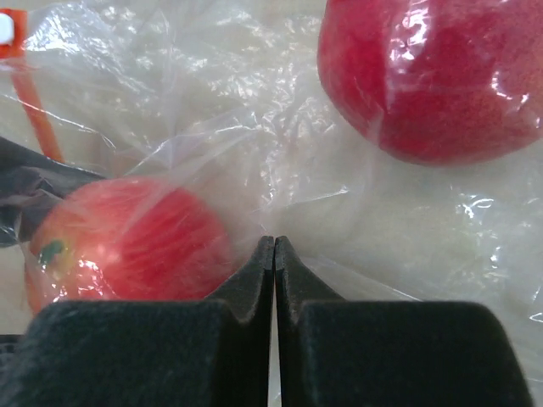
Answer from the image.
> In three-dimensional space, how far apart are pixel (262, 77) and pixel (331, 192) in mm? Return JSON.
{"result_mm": 65}
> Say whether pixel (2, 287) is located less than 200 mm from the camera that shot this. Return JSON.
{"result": false}
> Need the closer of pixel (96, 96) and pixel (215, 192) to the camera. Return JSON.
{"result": "pixel (215, 192)"}
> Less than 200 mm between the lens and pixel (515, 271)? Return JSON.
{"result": true}
